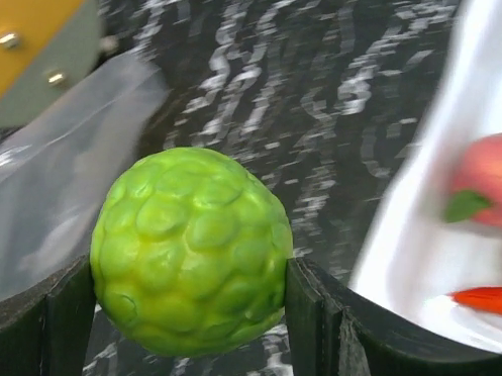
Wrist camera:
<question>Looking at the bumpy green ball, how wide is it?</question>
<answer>2.5 inches</answer>
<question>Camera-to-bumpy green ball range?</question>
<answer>4.9 inches</answer>
